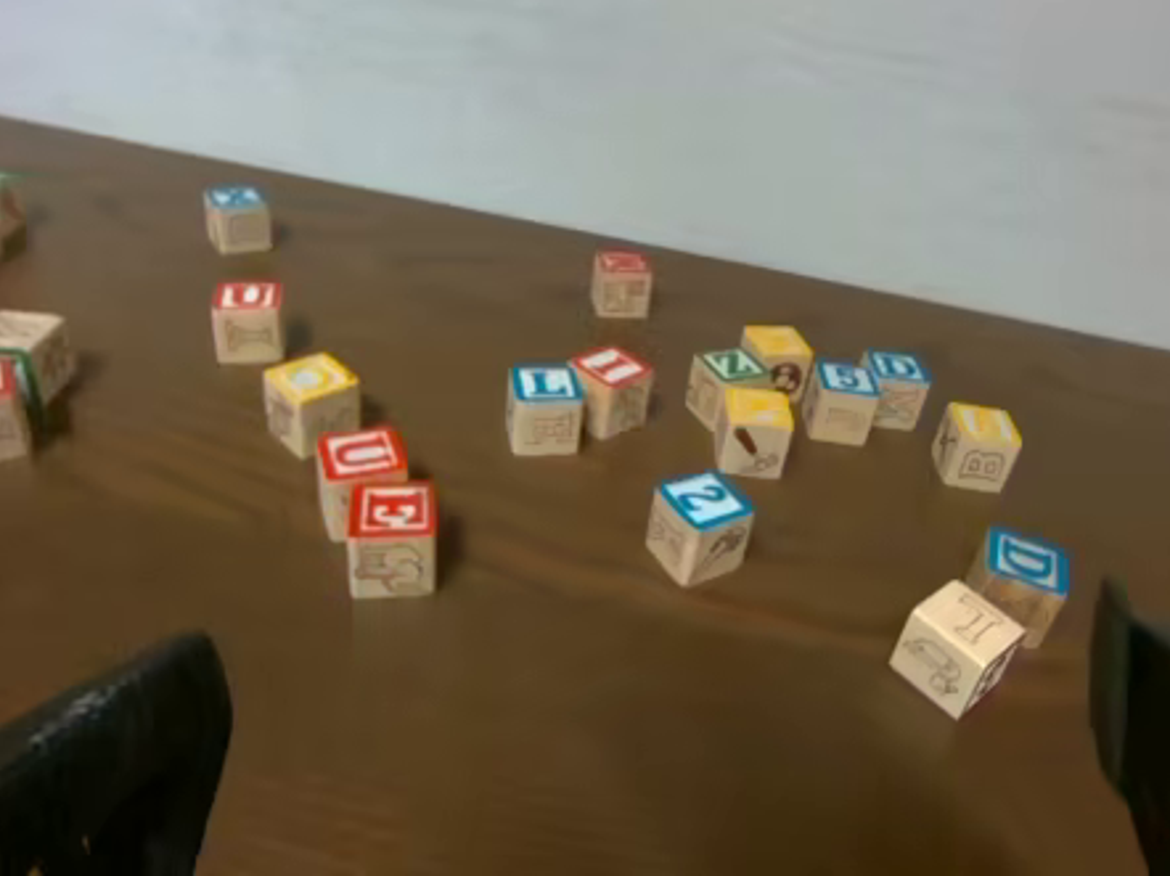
A person stands in front of the camera, facing it. Which of their hands, left or right, is farther from the cube at pixel (311, 387)?
Left

Supposing the image were spun a quarter turn four times, would the pale block at pixel (975, 443) lie to the right or left of the cube at pixel (311, 387)?
Right

